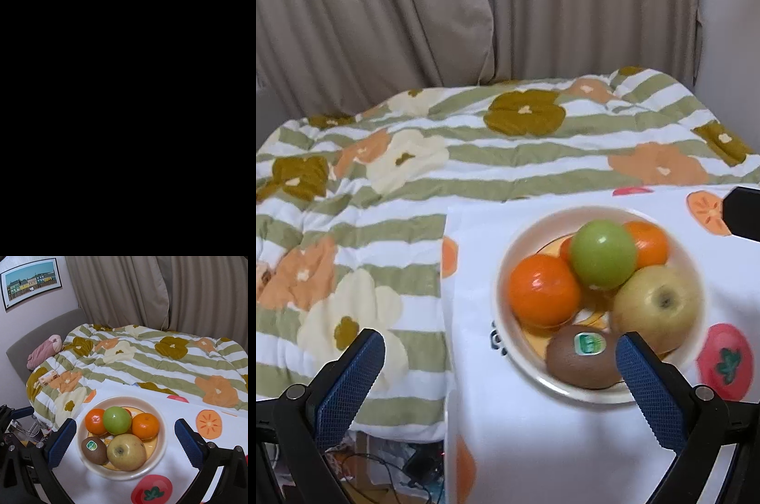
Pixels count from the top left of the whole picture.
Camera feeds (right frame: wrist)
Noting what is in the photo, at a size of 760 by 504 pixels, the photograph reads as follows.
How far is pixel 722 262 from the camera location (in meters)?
0.261

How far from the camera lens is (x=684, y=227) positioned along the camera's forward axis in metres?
0.296

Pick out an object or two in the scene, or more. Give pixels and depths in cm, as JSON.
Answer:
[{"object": "yellow apple", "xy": [657, 305], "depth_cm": 17.8}, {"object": "white cloth", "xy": [549, 454], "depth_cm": 17.5}, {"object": "green sticker", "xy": [590, 344], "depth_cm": 18.6}, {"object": "striped floral quilt", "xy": [457, 154], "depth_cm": 71.5}, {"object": "cream bowl", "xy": [508, 312], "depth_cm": 23.3}, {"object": "green apple", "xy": [602, 254], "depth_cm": 19.7}]

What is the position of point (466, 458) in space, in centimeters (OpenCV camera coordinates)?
(-3.1, 15.9, 17.4)

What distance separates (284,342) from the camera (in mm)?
432

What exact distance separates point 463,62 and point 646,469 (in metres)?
1.229

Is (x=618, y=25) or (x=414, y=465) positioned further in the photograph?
(x=618, y=25)

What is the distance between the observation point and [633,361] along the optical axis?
3.67 inches

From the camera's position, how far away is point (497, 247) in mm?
306

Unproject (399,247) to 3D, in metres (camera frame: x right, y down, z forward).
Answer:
(-0.235, -0.010, 0.584)

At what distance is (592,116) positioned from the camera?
735mm

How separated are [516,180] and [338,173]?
1.846ft

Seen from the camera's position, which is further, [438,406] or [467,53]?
[467,53]

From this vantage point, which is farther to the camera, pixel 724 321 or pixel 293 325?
pixel 293 325

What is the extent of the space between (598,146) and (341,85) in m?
1.176

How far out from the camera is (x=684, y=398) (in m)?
0.063

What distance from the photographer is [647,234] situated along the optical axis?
0.233m

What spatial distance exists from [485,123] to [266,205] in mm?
728
